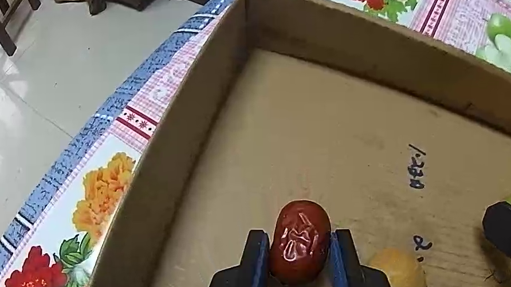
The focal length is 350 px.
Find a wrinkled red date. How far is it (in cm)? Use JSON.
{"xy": [301, 230], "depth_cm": 11.6}
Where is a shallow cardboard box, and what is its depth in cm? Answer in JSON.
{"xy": [310, 98], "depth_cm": 17.2}
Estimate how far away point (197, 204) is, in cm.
14.0
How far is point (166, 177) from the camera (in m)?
0.126
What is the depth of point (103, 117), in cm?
16.2
